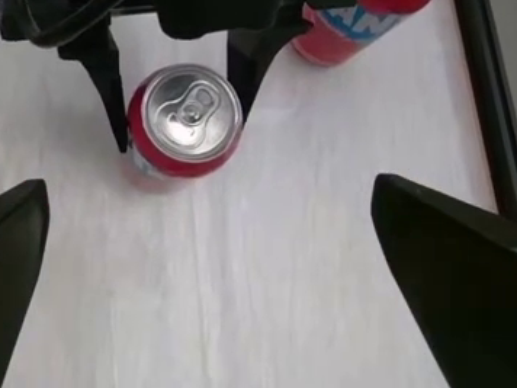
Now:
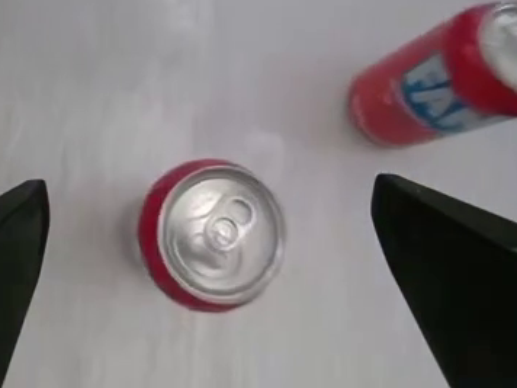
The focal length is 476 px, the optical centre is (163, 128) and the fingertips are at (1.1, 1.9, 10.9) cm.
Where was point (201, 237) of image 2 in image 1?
[177, 117]
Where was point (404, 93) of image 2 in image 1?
[323, 10]
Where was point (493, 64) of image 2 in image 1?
out of view
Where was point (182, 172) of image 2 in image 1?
[153, 78]
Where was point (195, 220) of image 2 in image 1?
[170, 107]
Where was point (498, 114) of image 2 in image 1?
[393, 13]
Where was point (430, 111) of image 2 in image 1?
[344, 21]
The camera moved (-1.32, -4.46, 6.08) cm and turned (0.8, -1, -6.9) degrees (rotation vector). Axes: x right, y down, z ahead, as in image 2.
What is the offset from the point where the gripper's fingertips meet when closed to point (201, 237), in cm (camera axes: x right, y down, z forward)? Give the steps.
Match in image 1: (177, 117)
Lens distortion: small
Corrected for the turn = (177, 117) rotated by (-0.8, 1, 6.9) degrees = (186, 126)
Shift in y = 126 - 237 = -111 px
Pixels from centre = 126 - 128 = -2 px
Depth = (focal length * move down - pixels from centre * move ahead) / shift = (476 * (-4.46) - (-2) * 6.08) / (-111) = (-2122.96 - (-12.16)) / (-111) = -2110.8 / (-111) = 19.0 cm
Right of the camera = (x - centre x) * depth / focal length = (201 - 163) * 19.0 / 476 = 1.5 cm
Down from the camera = (y - centre y) * depth / focal length = (237 - 128) * 19.0 / 476 = 4.4 cm
From the fingertips = (right, down, depth) - fingertips = (1.5, 4.4, 19.0) - (1.1, 1.9, 10.9) = (0.4, 2.5, 8.1) cm
Between the fingers? no
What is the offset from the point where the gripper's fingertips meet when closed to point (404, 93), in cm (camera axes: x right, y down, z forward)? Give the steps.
Match in image 1: (323, 10)
Lens distortion: small
Corrected for the turn = (323, 10) rotated by (-0.8, 1, 6.9) degrees = (344, 37)
Shift in x = 344 - 404 = -60 px
Pixels from centre = 344 - 163 = 181 px
Depth = (focal length * move right - pixels from centre * move ahead) / shift = (476 * (-1.32) - 181 * 6.08) / (-60) = (-628.32 - 1100.48) / (-60) = -1728.8 / (-60) = 28.8 cm
Right of the camera = (x - centre x) * depth / focal length = (404 - 163) * 28.8 / 476 = 14.6 cm
Down from the camera = (y - centre y) * depth / focal length = (93 - 128) * 28.8 / 476 = -2.1 cm
From the fingertips = (right, down, depth) - fingertips = (14.6, -2.1, 28.8) - (1.1, 1.9, 10.9) = (13.5, -4.0, 17.9) cm
Between the fingers? no
